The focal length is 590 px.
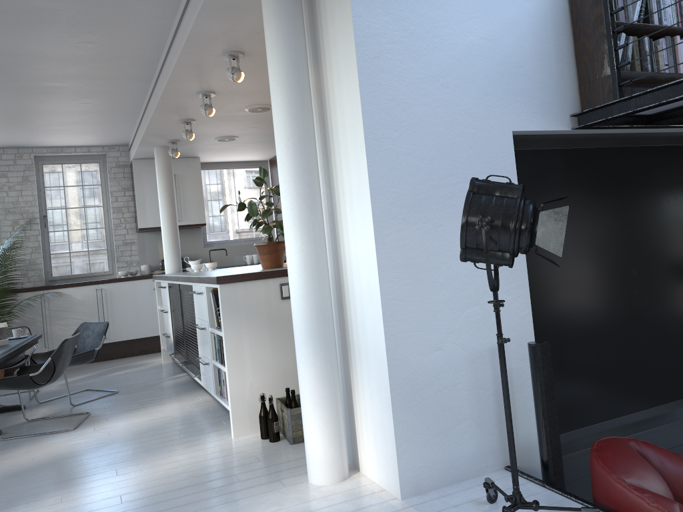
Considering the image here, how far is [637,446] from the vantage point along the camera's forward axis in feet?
10.4

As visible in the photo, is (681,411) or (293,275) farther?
(681,411)

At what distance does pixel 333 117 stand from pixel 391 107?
41 centimetres

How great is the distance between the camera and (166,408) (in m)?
5.48

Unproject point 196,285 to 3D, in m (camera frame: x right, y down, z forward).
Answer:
(-1.30, 0.48, 5.28)

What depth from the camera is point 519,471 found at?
320 centimetres

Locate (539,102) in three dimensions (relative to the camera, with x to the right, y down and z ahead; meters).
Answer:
(1.19, -0.79, 3.57)

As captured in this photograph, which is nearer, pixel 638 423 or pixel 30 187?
pixel 638 423

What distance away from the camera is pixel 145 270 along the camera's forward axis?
30.6 feet

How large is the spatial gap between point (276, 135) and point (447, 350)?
1.55 m

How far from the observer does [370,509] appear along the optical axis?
9.70ft

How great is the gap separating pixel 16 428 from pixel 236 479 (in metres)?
2.89

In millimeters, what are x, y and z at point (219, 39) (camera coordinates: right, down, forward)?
(-939, -1478, 4533)

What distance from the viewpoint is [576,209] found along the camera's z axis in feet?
12.4

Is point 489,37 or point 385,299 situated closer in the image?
point 385,299

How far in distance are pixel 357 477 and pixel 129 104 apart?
5.49 metres

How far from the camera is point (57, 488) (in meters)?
3.69

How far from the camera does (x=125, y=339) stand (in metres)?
8.80

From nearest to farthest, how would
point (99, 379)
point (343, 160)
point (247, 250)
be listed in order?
point (343, 160) → point (99, 379) → point (247, 250)

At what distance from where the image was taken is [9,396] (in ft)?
22.3

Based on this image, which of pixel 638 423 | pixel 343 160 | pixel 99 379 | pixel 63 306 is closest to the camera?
pixel 343 160

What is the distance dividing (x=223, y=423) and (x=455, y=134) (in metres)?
3.03

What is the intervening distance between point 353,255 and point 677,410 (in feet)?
8.49
